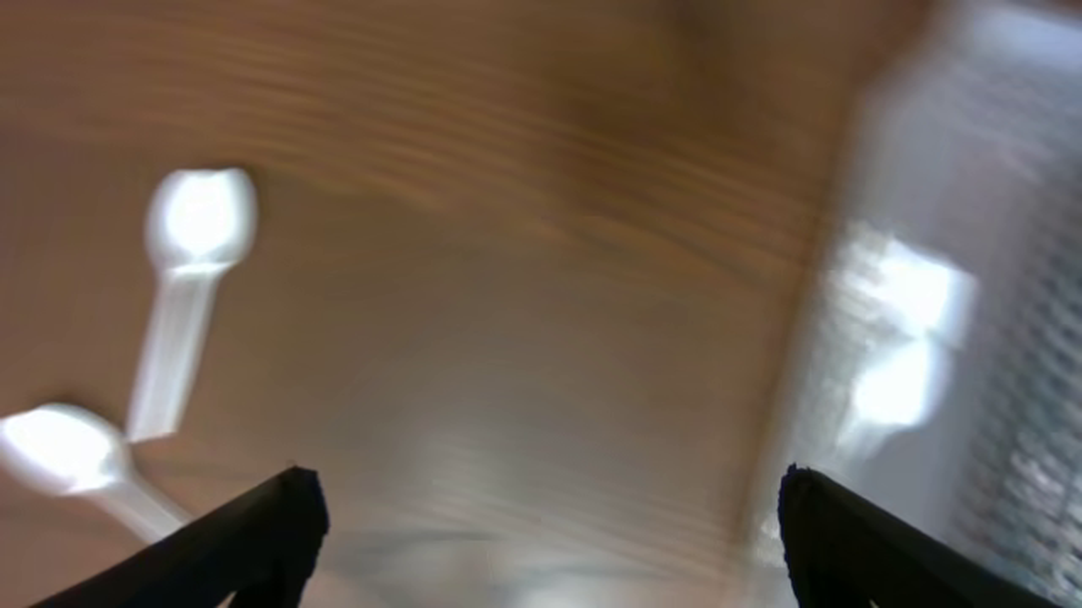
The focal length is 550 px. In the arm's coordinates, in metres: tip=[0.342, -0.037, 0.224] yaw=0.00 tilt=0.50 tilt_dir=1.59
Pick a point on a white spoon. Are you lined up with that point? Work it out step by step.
White spoon: at (61, 446)
Spot straight below the gripper: (547, 376)
Gap right in the image ~ -0.303 m
Gap up in the image ~ -0.047 m
Image right, in the arm's axes = (cos(yaw), sin(yaw)) = (cos(0.00), sin(0.00)) = (1.000, 0.000)
Image up, in the arm's axes = (-sin(yaw), cos(yaw)) = (0.000, 1.000)
Move = gap right * image right + gap up * image up = -0.303 * (1.000, 0.000) + (-0.047) * (0.000, 1.000) = (-0.303, -0.047) m
Goal = tip + move = (0.342, -0.037) + (-0.303, -0.047) = (0.039, -0.084) m
Length of the move = sqrt((-0.303)**2 + (-0.047)**2) = 0.307 m
Lined up (within 0.02 m)? 0.307 >= 0.02, so no
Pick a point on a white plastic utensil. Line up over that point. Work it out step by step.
White plastic utensil: at (200, 222)
Spot straight below the gripper: (547, 376)
Gap right in the image ~ -0.216 m
Gap up in the image ~ 0.094 m
Image right, in the arm's axes = (cos(yaw), sin(yaw)) = (cos(0.00), sin(0.00)) = (1.000, 0.000)
Image up, in the arm's axes = (-sin(yaw), cos(yaw)) = (0.000, 1.000)
Move = gap right * image right + gap up * image up = -0.216 * (1.000, 0.000) + 0.094 * (0.000, 1.000) = (-0.216, 0.094) m
Goal = tip + move = (0.342, -0.037) + (-0.216, 0.094) = (0.126, 0.057) m
Length of the move = sqrt((-0.216)**2 + 0.094**2) = 0.236 m
Lined up before the move (within 0.02 m)? 0.236 >= 0.02, so no
